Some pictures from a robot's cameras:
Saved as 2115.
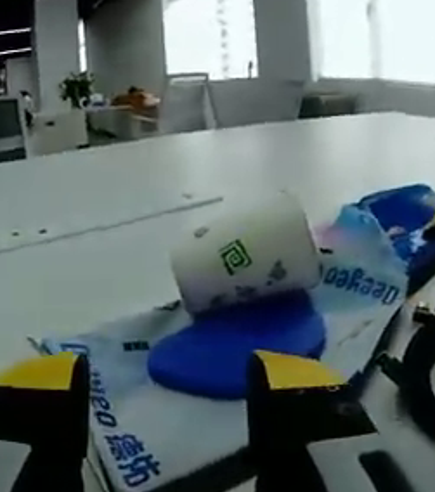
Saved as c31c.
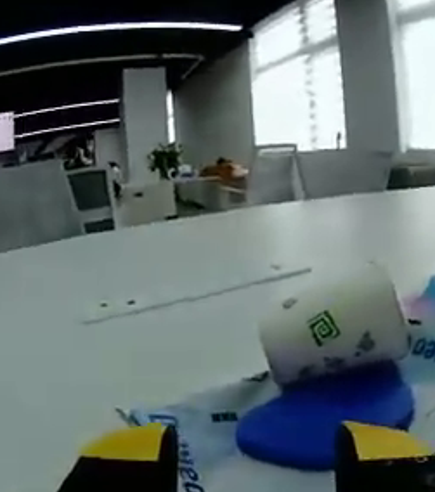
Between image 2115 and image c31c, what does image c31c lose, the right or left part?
right
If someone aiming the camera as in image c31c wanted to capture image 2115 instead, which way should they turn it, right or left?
right
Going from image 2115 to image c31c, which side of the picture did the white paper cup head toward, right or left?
right
